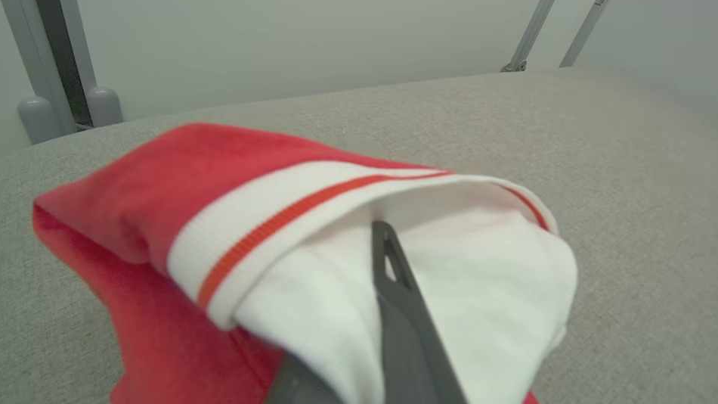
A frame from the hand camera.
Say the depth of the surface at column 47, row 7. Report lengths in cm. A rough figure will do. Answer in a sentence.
The depth of the surface at column 47, row 7 is 44 centimetres.
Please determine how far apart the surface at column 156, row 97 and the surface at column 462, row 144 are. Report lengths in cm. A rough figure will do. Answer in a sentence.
A straight line from the surface at column 156, row 97 to the surface at column 462, row 144 would be 50 centimetres long.
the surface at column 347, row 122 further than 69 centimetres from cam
no
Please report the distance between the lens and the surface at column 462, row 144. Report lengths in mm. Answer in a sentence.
From where the picture was taken, the surface at column 462, row 144 is about 340 millimetres away.
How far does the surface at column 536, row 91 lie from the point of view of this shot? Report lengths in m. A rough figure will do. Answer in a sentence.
The surface at column 536, row 91 has a depth from the camera of 0.50 metres.
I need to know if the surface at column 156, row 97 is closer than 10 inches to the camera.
no
